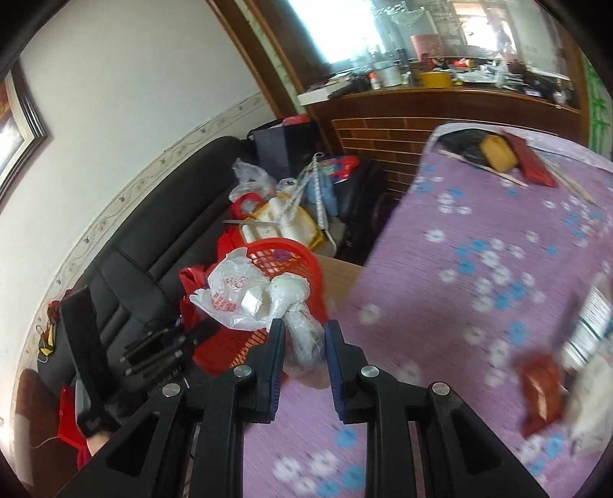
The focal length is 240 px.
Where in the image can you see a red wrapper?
(540, 391)

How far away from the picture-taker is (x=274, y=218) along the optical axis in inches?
33.59

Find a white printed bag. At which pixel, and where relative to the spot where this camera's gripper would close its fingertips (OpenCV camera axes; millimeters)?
(234,295), offset (-44, -17, 15)

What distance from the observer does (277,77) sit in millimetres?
1019

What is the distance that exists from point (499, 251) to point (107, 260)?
126.8 cm

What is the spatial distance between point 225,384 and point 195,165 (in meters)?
1.179

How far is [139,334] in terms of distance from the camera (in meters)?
0.844

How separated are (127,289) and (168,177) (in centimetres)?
58.4

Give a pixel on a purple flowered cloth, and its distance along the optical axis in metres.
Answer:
[479,230], 0.244 metres

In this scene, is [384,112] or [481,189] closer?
[481,189]

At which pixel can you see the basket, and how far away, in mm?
(284, 257), 341 mm

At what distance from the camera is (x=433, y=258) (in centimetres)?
25.2

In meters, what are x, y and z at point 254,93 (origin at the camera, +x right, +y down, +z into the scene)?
(-0.309, -1.126, 1.221)

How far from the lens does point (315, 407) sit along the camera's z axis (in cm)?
19.6

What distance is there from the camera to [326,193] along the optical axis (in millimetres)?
877

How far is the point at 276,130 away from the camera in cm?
91.3

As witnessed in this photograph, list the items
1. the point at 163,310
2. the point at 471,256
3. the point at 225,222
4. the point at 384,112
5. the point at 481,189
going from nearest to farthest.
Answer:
the point at 471,256 < the point at 481,189 < the point at 384,112 < the point at 163,310 < the point at 225,222

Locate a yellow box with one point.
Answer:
(498, 153)

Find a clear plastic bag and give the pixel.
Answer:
(303, 341)

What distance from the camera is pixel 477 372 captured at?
15.3 centimetres

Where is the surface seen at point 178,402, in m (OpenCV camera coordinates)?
(-0.039, 0.044, 0.057)

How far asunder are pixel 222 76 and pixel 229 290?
1535mm

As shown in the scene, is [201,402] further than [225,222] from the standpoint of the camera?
No
